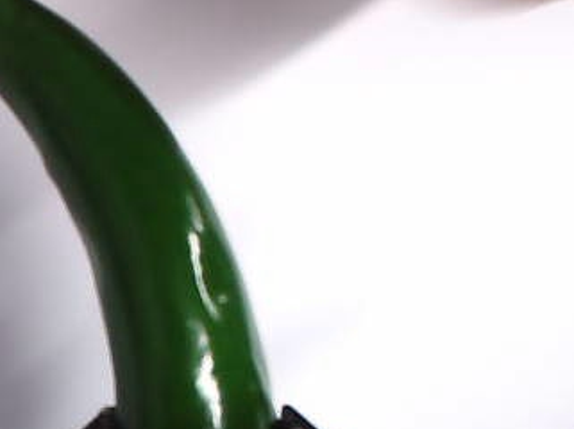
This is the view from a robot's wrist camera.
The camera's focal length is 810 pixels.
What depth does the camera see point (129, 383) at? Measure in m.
About 0.105 m.
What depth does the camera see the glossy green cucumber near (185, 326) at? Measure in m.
About 0.105 m.
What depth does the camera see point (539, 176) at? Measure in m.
About 0.291 m.
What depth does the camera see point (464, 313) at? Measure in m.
About 0.275 m.
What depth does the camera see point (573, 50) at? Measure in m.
About 0.302 m.
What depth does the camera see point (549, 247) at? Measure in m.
About 0.289 m.
